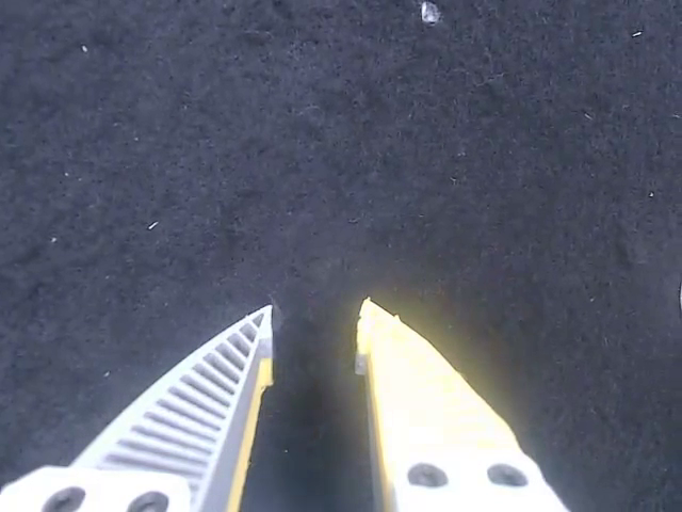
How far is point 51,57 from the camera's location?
0.476ft

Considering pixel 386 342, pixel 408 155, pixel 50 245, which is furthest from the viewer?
pixel 408 155

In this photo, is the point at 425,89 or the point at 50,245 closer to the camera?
the point at 50,245

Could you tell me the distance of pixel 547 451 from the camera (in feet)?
0.57

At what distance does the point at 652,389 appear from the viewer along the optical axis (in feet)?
0.61

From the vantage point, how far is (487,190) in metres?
0.18

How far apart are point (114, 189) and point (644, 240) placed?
193 mm

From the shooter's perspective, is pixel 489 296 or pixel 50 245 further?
pixel 489 296

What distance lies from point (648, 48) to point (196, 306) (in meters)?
0.21

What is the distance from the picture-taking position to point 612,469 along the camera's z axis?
7.06 inches

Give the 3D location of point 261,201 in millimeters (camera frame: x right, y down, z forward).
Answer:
(-22, -15, 156)

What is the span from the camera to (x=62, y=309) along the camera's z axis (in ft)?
0.46

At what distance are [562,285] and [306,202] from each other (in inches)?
3.94

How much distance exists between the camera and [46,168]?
0.14 metres

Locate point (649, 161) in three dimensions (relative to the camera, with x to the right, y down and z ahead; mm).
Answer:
(128, -35, 194)

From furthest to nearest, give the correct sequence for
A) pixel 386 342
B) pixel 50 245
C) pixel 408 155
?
pixel 408 155 > pixel 50 245 > pixel 386 342

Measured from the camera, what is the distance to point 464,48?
179 mm

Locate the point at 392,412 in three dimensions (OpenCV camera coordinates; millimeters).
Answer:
(12, 31, 92)

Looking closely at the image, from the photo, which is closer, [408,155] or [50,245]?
[50,245]

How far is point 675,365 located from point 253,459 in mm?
164

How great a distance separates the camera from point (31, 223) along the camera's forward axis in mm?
139

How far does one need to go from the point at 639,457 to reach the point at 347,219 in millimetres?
144

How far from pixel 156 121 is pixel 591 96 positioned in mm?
162
